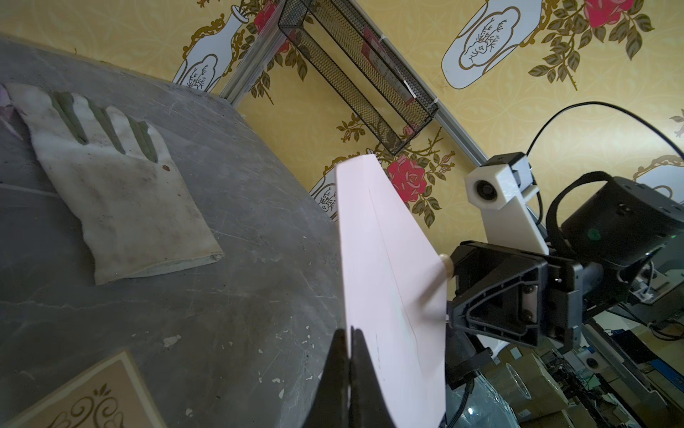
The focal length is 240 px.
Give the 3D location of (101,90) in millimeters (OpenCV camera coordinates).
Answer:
(-364, -164, 357)

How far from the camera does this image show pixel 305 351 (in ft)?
1.067

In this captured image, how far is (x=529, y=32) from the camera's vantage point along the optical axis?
584mm

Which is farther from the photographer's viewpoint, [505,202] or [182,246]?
[182,246]

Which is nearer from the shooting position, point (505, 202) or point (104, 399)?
point (104, 399)

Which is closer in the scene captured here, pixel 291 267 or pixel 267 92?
pixel 291 267

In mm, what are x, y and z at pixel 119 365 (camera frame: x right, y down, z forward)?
(-143, 94, 151)

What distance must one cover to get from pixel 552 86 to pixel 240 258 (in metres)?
0.798

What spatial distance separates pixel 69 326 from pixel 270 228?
278 millimetres

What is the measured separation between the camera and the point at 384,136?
2.151ft

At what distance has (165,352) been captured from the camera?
213mm

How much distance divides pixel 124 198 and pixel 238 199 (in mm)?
176

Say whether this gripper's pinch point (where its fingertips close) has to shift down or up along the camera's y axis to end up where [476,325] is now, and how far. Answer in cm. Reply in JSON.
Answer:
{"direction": "down", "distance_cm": 3.7}

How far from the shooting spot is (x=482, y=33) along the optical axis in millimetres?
602

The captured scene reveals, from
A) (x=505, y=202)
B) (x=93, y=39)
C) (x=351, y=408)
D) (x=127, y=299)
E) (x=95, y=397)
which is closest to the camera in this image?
(x=351, y=408)

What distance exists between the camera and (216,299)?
280 millimetres

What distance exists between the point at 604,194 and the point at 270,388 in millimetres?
362

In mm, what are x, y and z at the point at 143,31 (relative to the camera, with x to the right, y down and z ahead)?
(-369, -302, 437)

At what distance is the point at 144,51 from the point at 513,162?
0.640m

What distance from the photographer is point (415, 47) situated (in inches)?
25.11

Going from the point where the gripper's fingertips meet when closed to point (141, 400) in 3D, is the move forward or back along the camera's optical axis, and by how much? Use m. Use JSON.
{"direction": "forward", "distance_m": 0.051}

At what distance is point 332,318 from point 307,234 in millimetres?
185

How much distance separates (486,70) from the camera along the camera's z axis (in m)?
0.617

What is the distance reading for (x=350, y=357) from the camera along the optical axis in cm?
7.6

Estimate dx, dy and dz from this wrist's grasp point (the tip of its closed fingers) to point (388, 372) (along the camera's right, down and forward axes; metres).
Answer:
(0.022, 0.025, 0.021)

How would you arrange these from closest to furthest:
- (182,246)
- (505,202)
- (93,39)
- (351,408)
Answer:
(351,408) → (505,202) → (182,246) → (93,39)

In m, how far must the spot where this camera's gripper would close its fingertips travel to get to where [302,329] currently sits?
0.282
